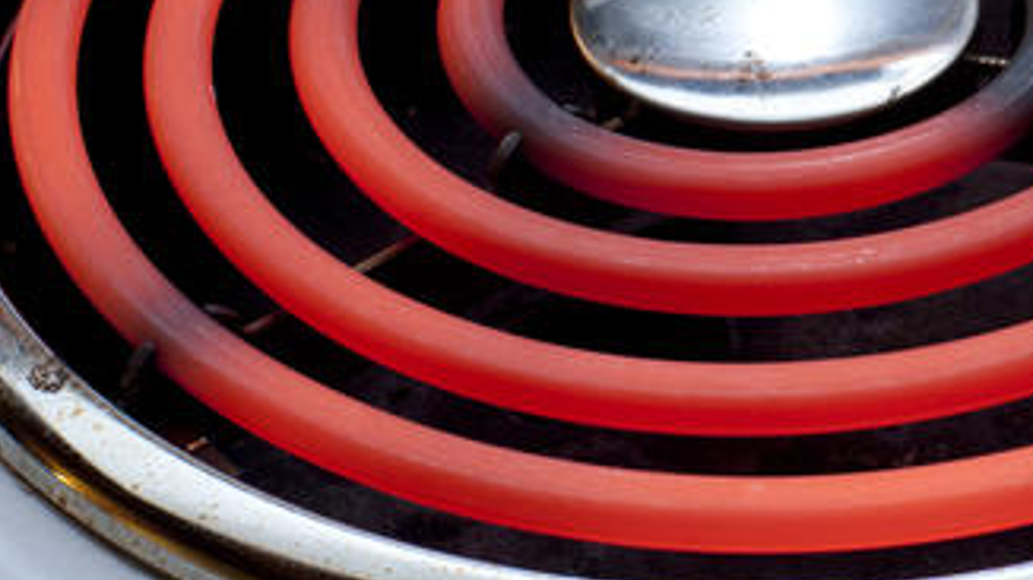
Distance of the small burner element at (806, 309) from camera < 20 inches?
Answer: yep
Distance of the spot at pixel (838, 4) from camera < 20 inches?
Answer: yep
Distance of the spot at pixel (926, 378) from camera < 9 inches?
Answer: nope
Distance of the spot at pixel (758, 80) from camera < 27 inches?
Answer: yep
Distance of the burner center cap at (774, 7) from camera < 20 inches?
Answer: yep
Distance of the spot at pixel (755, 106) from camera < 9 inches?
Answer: nope
